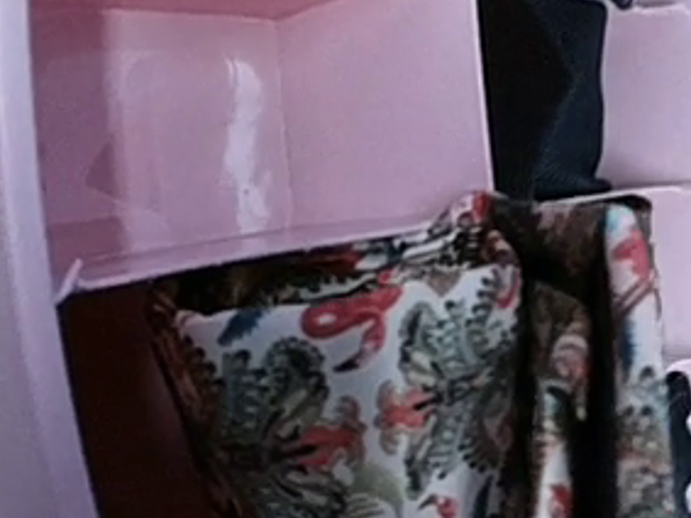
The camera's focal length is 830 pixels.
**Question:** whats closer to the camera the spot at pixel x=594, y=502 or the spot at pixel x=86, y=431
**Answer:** The spot at pixel x=594, y=502.

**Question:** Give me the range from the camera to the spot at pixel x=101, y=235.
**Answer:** 7.3 in.

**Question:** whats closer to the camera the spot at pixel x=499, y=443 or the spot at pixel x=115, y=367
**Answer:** The spot at pixel x=499, y=443.

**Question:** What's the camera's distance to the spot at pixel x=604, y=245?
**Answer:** 4.3 in.

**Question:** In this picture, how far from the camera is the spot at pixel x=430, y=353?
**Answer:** 4.4 in.

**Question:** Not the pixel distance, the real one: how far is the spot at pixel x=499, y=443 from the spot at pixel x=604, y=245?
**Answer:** 1.3 in.

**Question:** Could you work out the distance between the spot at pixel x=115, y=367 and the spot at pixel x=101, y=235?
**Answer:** 1.2 in.

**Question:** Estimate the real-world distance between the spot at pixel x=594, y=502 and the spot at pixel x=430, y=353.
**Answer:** 1.2 in.

